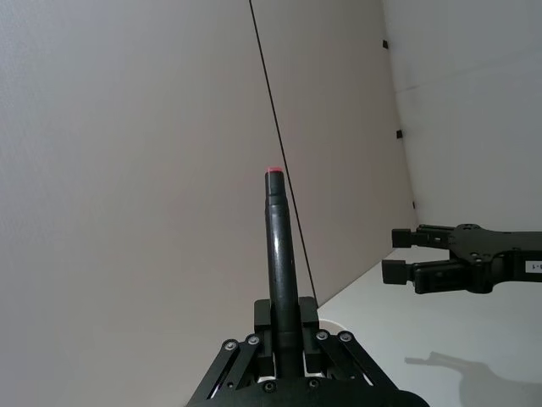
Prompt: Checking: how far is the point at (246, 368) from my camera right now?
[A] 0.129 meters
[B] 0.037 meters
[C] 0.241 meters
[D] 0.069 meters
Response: A

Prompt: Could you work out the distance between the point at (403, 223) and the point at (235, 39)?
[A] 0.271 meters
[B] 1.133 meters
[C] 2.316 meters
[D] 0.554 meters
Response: D

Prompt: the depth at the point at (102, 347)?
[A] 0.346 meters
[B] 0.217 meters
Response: A

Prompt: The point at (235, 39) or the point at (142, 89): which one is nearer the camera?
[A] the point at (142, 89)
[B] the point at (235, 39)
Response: A

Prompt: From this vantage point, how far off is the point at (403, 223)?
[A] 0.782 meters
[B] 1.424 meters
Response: A

